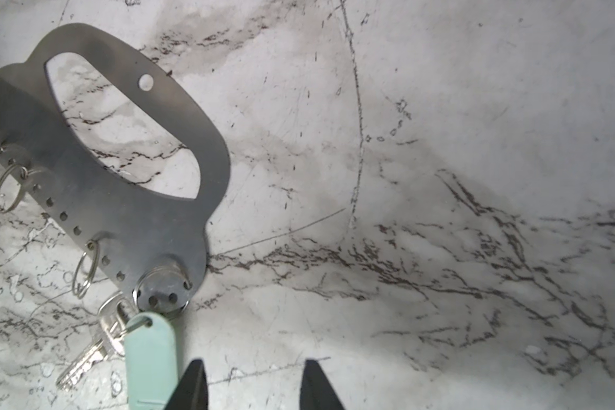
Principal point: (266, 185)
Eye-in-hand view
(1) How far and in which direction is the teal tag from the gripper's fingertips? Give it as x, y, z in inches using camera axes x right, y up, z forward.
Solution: (-1.8, -0.6, 2.3)
